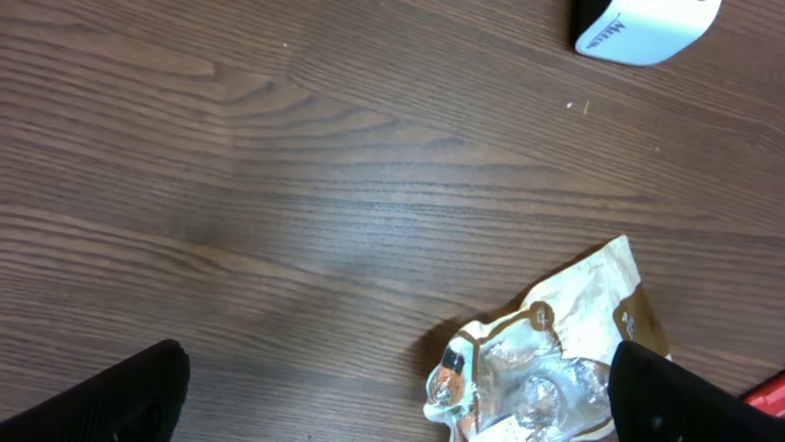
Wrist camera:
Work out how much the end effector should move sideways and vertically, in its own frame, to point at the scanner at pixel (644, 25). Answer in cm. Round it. right by 19 centimetres, up by 7 centimetres
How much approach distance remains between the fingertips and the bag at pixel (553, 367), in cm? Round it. approx. 15 centimetres
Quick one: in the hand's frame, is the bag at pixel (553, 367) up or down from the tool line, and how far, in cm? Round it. down by 16 centimetres
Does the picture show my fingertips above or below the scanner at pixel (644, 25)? below
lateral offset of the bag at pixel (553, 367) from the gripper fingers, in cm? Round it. right by 12 centimetres
